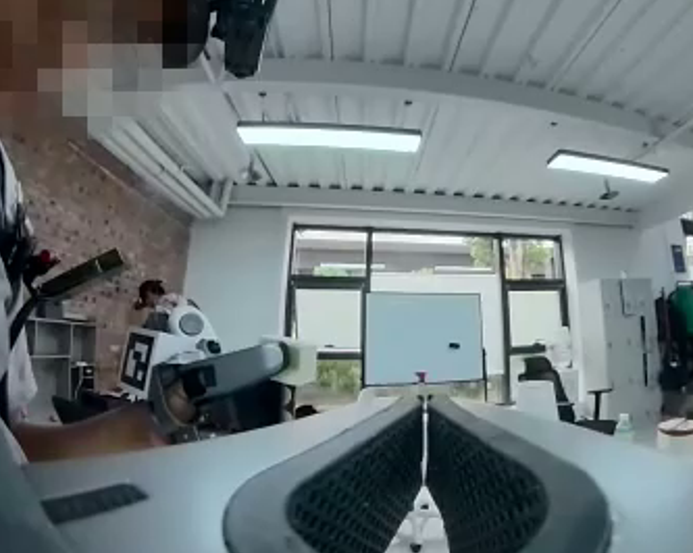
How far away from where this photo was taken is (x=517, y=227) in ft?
11.886

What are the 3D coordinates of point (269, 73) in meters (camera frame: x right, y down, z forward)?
(-0.509, -1.187, 1.695)

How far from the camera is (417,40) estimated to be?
145.7 centimetres

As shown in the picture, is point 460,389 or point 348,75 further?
point 460,389

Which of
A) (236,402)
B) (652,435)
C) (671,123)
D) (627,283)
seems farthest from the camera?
(627,283)

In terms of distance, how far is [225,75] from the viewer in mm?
1687

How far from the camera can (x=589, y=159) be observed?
1.716 metres

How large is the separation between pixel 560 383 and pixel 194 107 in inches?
157.74

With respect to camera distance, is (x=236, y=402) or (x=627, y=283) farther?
(x=627, y=283)

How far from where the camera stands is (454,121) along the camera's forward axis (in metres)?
2.137

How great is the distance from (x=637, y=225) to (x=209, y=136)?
536.8 cm

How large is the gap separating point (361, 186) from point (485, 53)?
2.108 meters

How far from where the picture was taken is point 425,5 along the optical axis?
122.8 centimetres

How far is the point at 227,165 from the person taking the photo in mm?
3129

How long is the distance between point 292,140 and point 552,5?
5.669ft

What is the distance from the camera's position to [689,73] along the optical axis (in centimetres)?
102.8

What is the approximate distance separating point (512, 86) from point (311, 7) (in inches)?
51.42

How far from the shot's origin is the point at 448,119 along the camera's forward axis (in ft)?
6.951

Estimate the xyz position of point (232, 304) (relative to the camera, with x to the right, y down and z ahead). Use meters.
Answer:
(-1.275, 0.318, 3.562)

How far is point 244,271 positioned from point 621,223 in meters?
4.935

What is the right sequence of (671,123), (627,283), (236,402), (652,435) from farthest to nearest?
(627,283) → (652,435) → (671,123) → (236,402)

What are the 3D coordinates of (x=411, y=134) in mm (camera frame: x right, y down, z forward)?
(380, -896, 1826)
